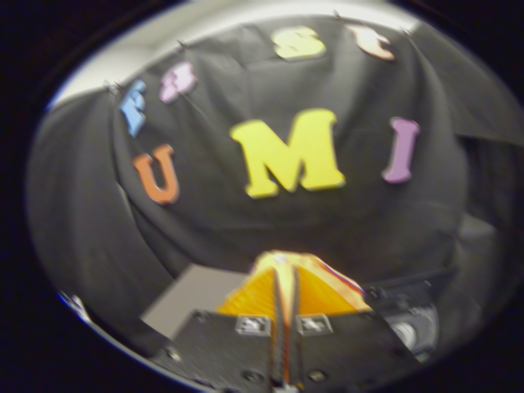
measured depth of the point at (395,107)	40.2 centimetres
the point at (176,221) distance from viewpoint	86.1 centimetres
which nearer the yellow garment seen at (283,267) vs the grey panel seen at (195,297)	the yellow garment
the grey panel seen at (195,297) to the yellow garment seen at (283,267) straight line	36.7 centimetres
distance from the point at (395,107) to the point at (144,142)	114.4 centimetres
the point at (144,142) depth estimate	72.9 centimetres
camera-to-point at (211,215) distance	77.5 centimetres
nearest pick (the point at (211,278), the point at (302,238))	the point at (211,278)
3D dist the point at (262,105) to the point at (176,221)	75.6 centimetres
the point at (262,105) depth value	53.2 centimetres
